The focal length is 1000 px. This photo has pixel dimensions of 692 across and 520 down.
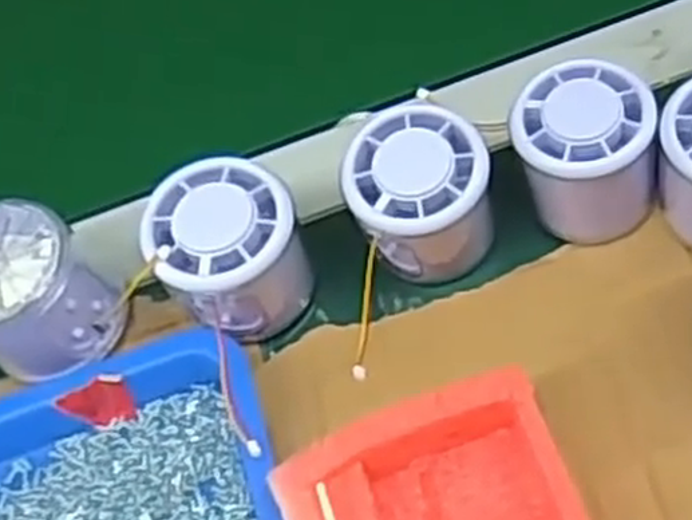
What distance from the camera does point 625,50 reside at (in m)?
0.455

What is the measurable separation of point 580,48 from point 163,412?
246 millimetres

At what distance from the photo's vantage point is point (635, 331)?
1.288ft

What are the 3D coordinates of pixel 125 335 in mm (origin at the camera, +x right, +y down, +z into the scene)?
(-91, 32, 456)

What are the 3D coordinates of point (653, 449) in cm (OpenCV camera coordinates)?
(11.8, 7.4, 37.5)

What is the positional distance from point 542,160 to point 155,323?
18.6 cm

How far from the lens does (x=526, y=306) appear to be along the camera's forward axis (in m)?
0.409

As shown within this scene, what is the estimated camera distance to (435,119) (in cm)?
39.9

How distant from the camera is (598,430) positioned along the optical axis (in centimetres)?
38.4

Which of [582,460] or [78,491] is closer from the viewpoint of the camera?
[582,460]

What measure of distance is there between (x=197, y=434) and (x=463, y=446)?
0.357 ft

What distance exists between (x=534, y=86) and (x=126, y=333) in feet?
0.670

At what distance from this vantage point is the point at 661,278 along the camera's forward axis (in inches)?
15.61

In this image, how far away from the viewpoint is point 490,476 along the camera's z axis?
375mm

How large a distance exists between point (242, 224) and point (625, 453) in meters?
0.171

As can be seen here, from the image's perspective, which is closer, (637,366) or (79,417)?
(637,366)

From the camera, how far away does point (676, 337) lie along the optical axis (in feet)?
1.267

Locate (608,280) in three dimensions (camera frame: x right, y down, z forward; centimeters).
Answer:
(10.8, 0.9, 40.4)

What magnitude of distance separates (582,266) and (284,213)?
12.3cm

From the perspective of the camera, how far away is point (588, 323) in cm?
40.0
